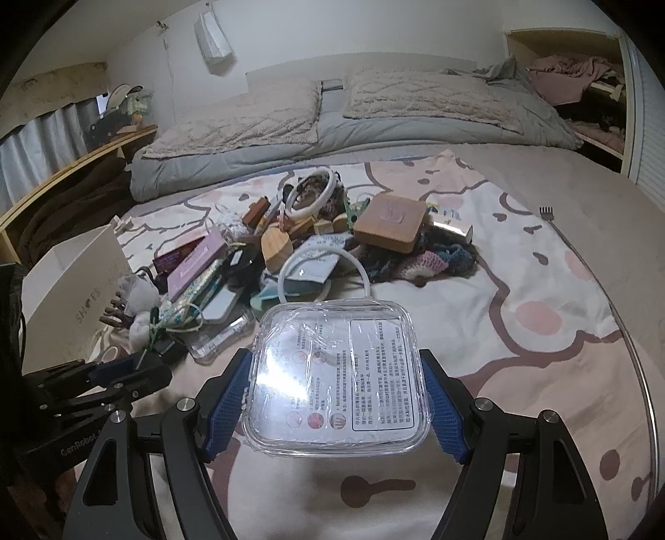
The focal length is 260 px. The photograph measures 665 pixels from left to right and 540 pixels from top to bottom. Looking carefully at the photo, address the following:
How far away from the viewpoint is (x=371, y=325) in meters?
0.12

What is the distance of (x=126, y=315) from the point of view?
0.754ft

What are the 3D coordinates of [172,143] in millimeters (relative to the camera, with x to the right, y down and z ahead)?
(-599, -529, 701)

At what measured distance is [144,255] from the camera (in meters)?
0.42

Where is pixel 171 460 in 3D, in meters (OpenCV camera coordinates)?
(-0.044, 0.047, 0.047)

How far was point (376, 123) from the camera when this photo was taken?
0.72 metres

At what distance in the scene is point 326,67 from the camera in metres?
0.86

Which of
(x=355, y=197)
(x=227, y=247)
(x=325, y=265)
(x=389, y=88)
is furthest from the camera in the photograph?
(x=389, y=88)

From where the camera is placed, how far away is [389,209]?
0.26 m

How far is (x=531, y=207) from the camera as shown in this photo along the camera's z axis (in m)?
0.34

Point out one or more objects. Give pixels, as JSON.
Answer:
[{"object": "clear square plastic container", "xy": [339, 374]}]

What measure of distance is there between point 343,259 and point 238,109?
94.5cm

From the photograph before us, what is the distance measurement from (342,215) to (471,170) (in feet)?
1.04

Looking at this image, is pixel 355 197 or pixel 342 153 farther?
pixel 342 153

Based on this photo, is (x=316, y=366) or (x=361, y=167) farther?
(x=361, y=167)

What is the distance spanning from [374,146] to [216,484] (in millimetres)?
879

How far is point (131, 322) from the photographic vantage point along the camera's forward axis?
0.24 metres

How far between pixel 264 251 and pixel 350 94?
0.86 m
